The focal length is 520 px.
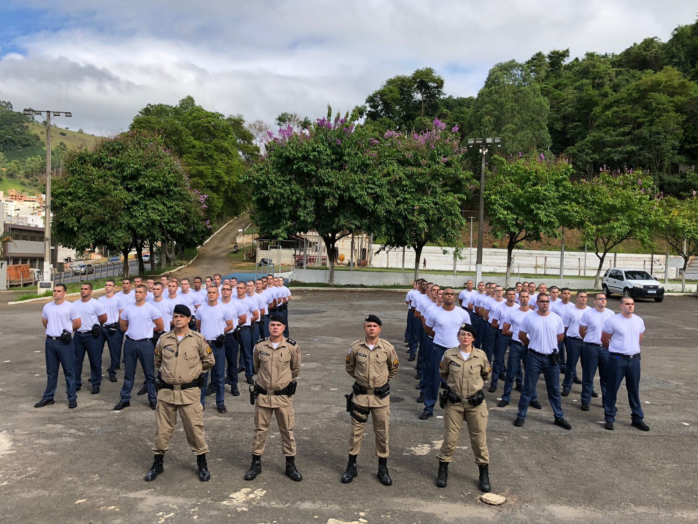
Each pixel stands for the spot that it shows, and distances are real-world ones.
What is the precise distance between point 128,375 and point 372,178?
22469 mm

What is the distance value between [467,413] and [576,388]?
544 cm

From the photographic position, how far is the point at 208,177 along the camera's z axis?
47.1 metres

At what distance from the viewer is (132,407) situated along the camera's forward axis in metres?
8.17

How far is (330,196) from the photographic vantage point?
28.7m

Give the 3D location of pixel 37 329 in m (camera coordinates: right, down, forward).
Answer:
(-9.56, 2.08, 15.81)

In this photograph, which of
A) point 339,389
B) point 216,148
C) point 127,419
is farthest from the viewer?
point 216,148

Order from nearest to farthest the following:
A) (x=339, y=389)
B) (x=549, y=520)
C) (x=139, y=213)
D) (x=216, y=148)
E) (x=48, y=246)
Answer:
(x=549, y=520)
(x=339, y=389)
(x=48, y=246)
(x=139, y=213)
(x=216, y=148)

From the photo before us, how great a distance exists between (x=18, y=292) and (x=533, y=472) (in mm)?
32928

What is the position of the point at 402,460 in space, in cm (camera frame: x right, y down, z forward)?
(65, 241, 627)

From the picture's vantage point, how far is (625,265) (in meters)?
45.2

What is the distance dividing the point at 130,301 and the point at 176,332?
176 inches

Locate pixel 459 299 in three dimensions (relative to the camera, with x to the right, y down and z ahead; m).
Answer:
(2.80, 0.95, 13.18)

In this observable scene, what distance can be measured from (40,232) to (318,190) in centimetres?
3875

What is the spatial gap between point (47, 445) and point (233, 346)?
10.3 feet

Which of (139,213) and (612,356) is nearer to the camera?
(612,356)

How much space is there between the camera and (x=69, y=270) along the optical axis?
181 feet

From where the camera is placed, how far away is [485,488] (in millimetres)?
5496

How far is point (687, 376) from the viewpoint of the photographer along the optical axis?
11015 millimetres

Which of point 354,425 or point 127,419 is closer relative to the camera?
point 354,425

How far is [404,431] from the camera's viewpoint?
7318 mm

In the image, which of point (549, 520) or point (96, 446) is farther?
point (96, 446)

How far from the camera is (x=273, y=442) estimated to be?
675 centimetres
